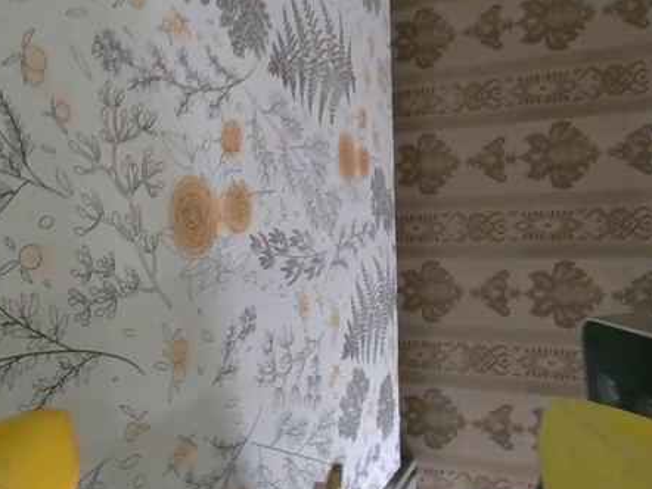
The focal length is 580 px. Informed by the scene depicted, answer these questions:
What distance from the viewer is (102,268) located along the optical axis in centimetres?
22.4

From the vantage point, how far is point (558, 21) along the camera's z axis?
23.11 inches

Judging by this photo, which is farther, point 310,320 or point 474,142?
point 474,142

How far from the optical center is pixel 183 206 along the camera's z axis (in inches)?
10.75

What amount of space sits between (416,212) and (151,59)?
43.8 cm

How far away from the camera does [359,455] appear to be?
1.622ft

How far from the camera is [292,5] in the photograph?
384 mm

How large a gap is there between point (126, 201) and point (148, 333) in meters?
0.059

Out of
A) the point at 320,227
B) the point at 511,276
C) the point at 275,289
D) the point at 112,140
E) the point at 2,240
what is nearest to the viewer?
the point at 2,240

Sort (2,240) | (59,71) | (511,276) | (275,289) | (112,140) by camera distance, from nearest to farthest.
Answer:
(2,240) < (59,71) < (112,140) < (275,289) < (511,276)

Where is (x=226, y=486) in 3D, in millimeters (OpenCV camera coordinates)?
(-53, 128, 305)

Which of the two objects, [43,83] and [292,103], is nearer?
[43,83]

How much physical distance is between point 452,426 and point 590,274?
0.217 meters

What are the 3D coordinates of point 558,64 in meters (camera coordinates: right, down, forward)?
(0.236, -0.184, 0.588)

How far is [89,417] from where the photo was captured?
21.8cm

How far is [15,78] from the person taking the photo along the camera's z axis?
0.187 meters

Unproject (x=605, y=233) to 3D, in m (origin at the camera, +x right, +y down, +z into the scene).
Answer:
(0.274, -0.011, 0.576)

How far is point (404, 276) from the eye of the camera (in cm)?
65.4

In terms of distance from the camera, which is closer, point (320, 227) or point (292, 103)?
point (292, 103)

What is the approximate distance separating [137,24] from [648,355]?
0.741ft

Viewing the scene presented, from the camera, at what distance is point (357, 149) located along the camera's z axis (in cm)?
49.9

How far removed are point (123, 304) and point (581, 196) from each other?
1.613 ft

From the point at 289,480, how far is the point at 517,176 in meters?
0.392
